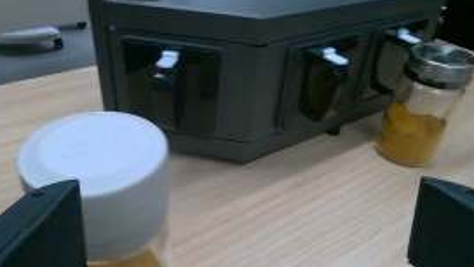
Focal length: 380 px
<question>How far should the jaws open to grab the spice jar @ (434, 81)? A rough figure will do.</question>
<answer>5 cm</answer>
